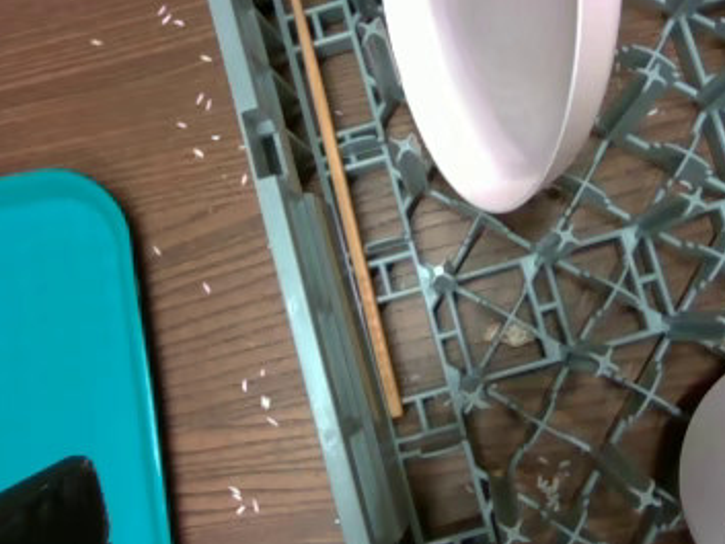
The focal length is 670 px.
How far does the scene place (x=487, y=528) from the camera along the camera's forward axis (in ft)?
1.07

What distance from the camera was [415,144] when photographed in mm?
335

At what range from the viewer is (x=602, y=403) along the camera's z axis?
33.3 cm

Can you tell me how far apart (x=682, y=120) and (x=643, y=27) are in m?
0.05

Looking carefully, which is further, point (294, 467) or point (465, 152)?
point (294, 467)

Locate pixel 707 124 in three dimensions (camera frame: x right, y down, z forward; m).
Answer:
(0.178, -0.076, 0.326)

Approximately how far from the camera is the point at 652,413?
0.33 meters

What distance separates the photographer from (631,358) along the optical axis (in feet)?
1.07

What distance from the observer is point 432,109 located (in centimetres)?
30.3

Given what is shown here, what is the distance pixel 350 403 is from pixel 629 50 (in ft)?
0.73

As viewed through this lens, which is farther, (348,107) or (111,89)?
(111,89)

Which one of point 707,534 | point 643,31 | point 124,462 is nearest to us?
point 707,534

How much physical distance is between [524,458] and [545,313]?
0.251 feet

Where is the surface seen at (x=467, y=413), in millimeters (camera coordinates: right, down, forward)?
(55, 73, 343)

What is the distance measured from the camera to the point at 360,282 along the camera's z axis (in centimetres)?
33.7

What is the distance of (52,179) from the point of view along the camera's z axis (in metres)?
0.38

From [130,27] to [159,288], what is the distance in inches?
6.06

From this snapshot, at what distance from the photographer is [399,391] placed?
1.130ft

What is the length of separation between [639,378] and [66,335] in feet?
1.01

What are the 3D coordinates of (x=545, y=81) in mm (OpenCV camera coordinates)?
(68, -70, 238)

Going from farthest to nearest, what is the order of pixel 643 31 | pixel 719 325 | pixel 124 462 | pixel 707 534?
pixel 124 462
pixel 643 31
pixel 719 325
pixel 707 534

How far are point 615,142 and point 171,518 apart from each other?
0.31 meters

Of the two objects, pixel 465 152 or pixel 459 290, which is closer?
pixel 465 152
